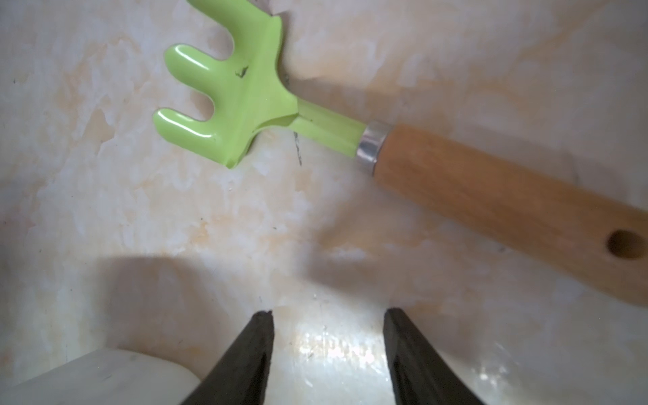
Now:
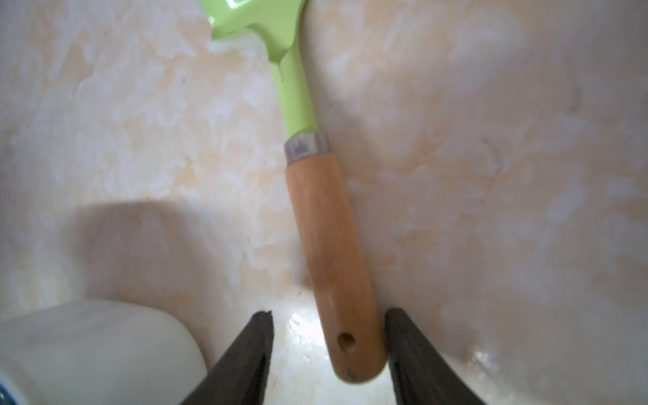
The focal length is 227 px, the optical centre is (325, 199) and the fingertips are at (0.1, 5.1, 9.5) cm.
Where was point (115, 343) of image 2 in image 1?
out of view
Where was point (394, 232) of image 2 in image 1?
[402, 302]
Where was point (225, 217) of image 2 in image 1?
[238, 276]
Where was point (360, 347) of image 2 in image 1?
out of view
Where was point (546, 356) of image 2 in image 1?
out of view
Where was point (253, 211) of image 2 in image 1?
[264, 273]
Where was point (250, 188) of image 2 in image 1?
[261, 251]
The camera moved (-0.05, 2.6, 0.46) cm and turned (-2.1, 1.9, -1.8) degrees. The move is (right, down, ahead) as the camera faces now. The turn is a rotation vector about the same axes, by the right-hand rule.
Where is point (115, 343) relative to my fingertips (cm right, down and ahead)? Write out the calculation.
Match in image 1: out of view, so can't triangulate
Depth ≈ 10.7 cm
Right of the camera ≈ -10.0 cm
Down from the camera ≈ 6.4 cm
From the fingertips = (right, down, depth) - fingertips = (-10.0, 6.4, 10.7) - (0.1, 5.1, 9.5) = (-10.1, 1.3, 1.2) cm
Would closing now pinch that exact spot? no
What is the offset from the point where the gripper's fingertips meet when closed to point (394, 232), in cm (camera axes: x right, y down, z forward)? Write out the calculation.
Match in image 1: (402, 302)
Lens distortion: small
Corrected for the turn = (402, 302) rotated by (2.1, -1.9, 1.8) degrees = (390, 293)
Parallax in y = 293 - 232 = 61 px
Pixels from centre = 293 - 199 = 94 px
Depth = (focal length * move down - pixels from centre * move ahead) / parallax = (227 * 2.6 - 94 * 0.46) / 61 = (590.2 - 43.24) / 61 = 546.96 / 61 = 9.0 cm
Right of the camera = (x - centre x) * depth / focal length = (394 - 325) * 9.0 / 227 = 2.7 cm
Down from the camera = (y - centre y) * depth / focal length = (232 - 199) * 9.0 / 227 = 1.3 cm
From the fingertips = (right, down, depth) - fingertips = (2.7, 1.3, 9.0) - (0.1, 5.1, 9.5) = (2.6, -3.8, -0.5) cm
Would closing now pinch that exact spot? no
